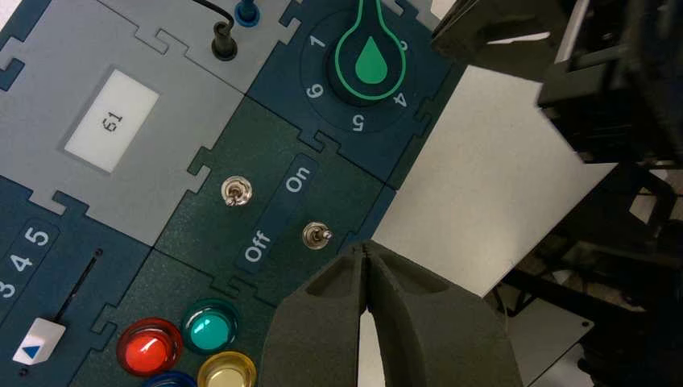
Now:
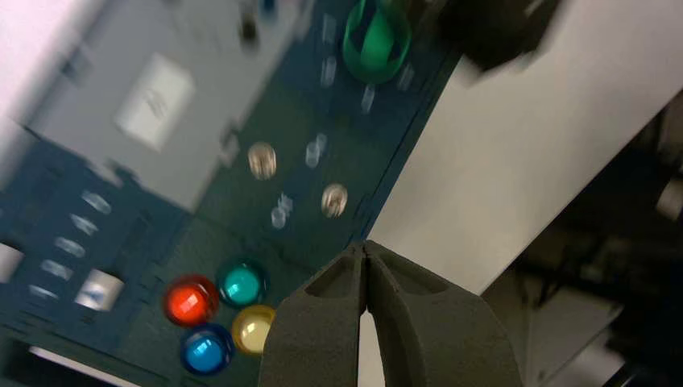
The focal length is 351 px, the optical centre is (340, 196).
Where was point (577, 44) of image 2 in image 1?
hidden
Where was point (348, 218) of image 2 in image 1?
[332, 251]
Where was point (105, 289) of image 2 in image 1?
[42, 340]
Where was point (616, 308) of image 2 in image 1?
[587, 324]
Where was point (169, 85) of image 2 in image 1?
[128, 102]
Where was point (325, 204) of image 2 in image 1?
[307, 239]
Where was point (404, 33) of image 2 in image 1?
[401, 57]
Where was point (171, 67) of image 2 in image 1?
[132, 81]
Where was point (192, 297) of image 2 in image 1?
[152, 344]
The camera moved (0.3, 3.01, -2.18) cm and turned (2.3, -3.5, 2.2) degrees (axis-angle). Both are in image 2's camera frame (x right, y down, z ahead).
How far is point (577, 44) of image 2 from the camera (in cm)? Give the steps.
Same point in image 1: hidden, so can't triangulate
Estimated depth ≈ 37.0 cm
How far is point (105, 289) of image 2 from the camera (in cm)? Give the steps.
Same point in image 1: (42, 340)
Lens distortion: small
With the camera's turn undone = (42, 340) rotated by (-2.3, 3.5, -2.2) degrees = (78, 360)
Disparity in y = 360 - 289 = 71 px
Pixels from centre = 360 - 196 = 164 px
Depth = (focal length · move down - pixels from centre · move ahead) / disparity = (351 · 3.01 - 164 · (-2.18)) / 71 = (1056.51 - (-357.52)) / 71 = 1414.03 / 71 = 19.9 cm
